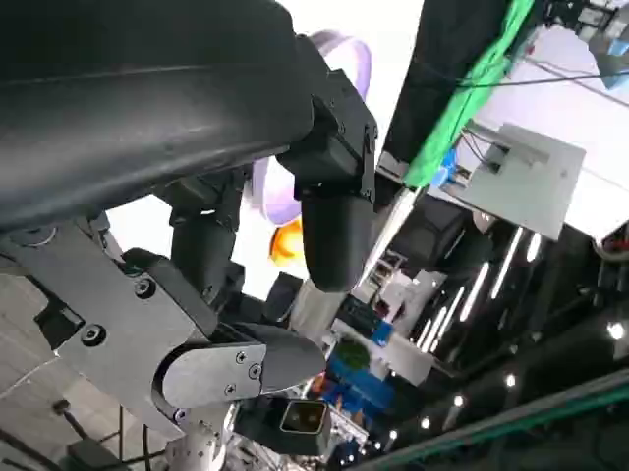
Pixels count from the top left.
> What distance is the surface at (x=429, y=164) from the camera at?
3.5 feet
> Tell me how far into the scene the surface at (x=528, y=348) sits, measured from the camera.
13.8 feet
> Is the gap between the camera and the surface at (x=583, y=272) smaller than 20 feet? (Y/N)
Y
> Need the farther of the surface at (x=3, y=363) and the surface at (x=585, y=207) from the camera.
the surface at (x=585, y=207)
> For this image, determine the depth of the surface at (x=38, y=349).
4.0 feet
> Could you check if the surface at (x=372, y=450) is closer to the camera than 38 feet? (Y/N)
Y
> What distance separates the surface at (x=38, y=349) from the surface at (x=583, y=272)?
16.0 feet
